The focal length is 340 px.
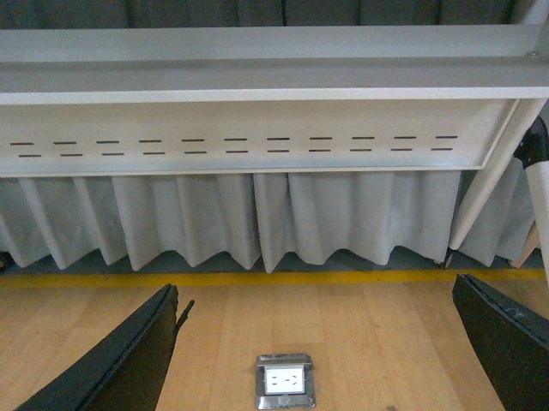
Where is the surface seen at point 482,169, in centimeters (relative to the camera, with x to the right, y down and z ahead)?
(47.4, -9.3, 77.4)

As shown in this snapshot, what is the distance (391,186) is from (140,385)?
0.812 m

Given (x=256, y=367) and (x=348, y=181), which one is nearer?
(x=256, y=367)

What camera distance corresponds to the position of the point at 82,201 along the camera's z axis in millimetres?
845

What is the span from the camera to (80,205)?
0.892 metres

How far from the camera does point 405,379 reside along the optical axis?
2.286ft

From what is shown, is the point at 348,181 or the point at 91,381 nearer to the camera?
the point at 91,381

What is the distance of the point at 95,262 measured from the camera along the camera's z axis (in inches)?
39.99

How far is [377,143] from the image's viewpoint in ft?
2.461

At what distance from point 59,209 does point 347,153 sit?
73.0 cm

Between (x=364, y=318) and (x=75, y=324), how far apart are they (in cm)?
70.5

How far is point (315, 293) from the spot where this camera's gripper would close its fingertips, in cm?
82.3

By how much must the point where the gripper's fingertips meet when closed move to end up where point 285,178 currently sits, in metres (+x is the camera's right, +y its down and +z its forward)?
(0.017, -0.098, 0.731)

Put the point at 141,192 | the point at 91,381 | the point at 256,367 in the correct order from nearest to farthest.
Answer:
the point at 91,381 → the point at 256,367 → the point at 141,192

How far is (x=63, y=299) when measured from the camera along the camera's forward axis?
896 millimetres

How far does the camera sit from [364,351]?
75.9 cm

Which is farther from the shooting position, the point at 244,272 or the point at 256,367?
the point at 244,272

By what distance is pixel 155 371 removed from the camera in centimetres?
8.4

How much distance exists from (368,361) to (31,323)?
0.810 m

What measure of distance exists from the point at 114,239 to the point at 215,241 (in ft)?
0.883

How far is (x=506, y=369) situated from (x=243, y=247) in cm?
82.2

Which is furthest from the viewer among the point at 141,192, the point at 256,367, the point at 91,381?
the point at 141,192

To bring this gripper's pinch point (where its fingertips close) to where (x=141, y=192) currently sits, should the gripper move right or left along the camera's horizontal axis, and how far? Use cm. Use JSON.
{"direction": "left", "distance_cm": 34.1}

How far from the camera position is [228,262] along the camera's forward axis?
0.988 meters

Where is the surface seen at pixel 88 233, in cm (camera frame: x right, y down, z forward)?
(-50.9, 6.5, 92.8)

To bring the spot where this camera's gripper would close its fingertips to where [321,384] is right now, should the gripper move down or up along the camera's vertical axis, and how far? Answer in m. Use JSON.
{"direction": "down", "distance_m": 0.336}

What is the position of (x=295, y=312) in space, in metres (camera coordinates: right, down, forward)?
(0.050, 0.254, 0.844)
